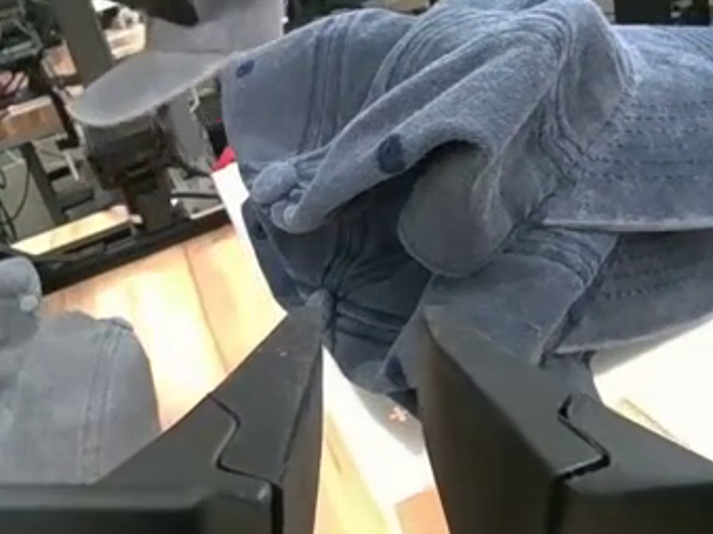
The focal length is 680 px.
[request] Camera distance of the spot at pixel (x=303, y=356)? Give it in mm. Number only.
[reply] 85
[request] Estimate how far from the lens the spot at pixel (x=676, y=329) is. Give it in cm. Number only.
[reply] 22.6
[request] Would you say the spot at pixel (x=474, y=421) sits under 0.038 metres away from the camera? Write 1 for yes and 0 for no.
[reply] 0
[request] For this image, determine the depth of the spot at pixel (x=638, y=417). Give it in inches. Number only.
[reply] 16.6
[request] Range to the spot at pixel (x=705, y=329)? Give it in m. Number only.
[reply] 0.243
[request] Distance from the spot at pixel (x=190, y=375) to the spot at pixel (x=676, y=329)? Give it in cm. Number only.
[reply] 41.0
